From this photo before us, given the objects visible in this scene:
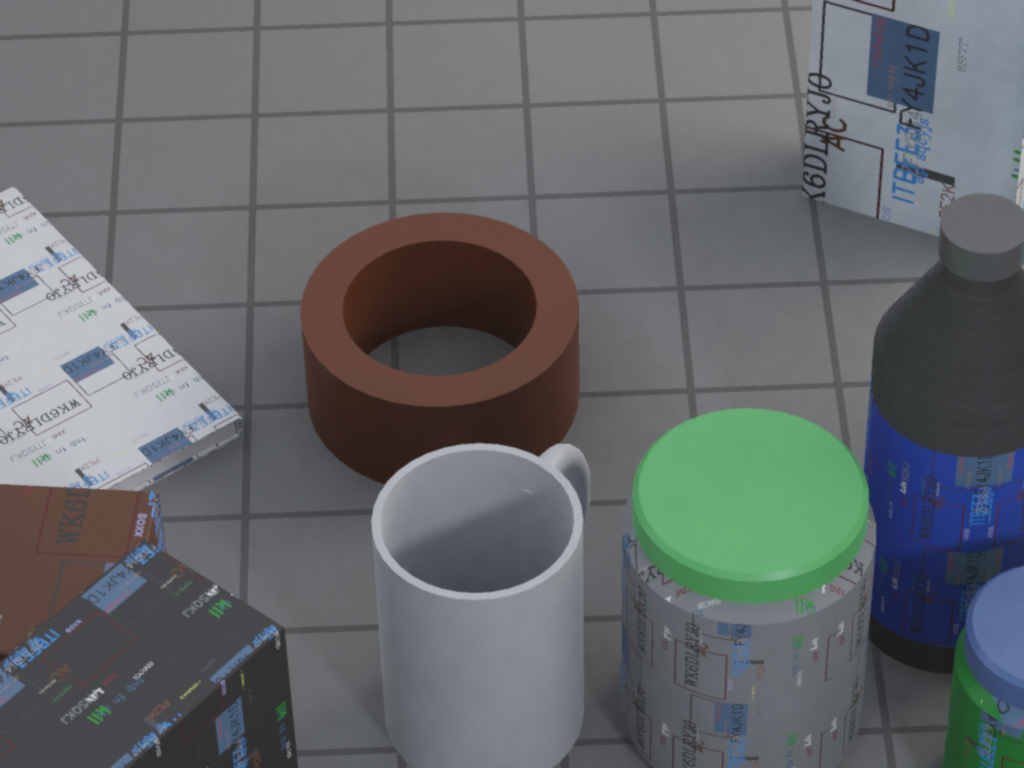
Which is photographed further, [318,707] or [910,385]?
[318,707]

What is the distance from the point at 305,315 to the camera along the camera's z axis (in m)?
1.380

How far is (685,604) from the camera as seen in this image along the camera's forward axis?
47.28 inches

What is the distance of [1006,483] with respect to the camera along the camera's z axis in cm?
123.9

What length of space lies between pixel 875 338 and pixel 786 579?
10.3 cm

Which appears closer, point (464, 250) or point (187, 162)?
point (464, 250)

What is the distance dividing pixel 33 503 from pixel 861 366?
346 millimetres

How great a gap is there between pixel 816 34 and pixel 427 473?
291mm

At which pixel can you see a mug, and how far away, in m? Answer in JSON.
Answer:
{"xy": [489, 645], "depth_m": 1.219}

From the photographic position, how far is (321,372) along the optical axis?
1.366 meters

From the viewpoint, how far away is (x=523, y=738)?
1.260 metres

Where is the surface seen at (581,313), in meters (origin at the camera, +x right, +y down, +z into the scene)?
(0.028, -0.029, 1.447)

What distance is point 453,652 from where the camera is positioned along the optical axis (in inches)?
48.16

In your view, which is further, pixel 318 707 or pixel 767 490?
pixel 318 707

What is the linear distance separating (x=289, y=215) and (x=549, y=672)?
32.1 centimetres

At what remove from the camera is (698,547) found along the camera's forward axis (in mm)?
1194

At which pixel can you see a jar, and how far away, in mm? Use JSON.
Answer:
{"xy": [746, 594], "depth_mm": 1190}

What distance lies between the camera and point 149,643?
1117 millimetres

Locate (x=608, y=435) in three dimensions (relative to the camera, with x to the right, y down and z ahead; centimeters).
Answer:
(3.8, 2.0, 139.9)
